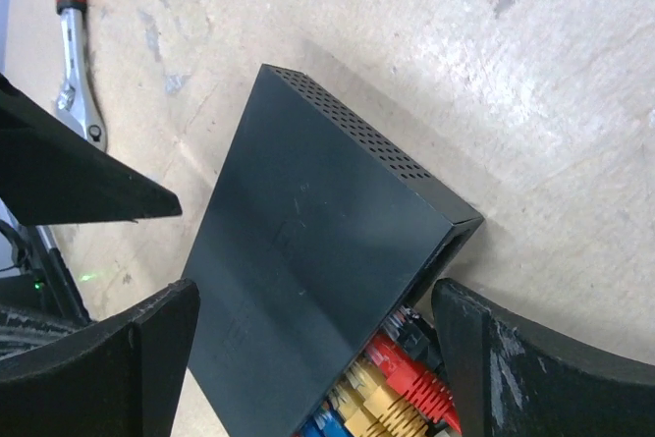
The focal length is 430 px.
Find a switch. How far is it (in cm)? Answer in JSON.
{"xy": [317, 236], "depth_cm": 15.7}
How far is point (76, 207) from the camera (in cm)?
18.7
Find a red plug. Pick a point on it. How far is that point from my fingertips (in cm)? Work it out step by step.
Where the fingertips would meet: at (313, 317), depth ≈ 14.8 cm
Red plug: at (413, 378), depth ≈ 14.6 cm
Ahead = object depth − fingertip depth = 14.6 − 14.8 = -0.2 cm
Right of the fingertips ≈ 3.4 cm
Down from the fingertips ≈ 2.1 cm
Distance = √(ahead² + right² + down²) = √((-0.2)² + 3.4² + 2.1²) = 4.0 cm
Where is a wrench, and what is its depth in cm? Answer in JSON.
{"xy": [80, 79], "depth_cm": 31.9}
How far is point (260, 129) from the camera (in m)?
0.171
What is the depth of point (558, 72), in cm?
12.0
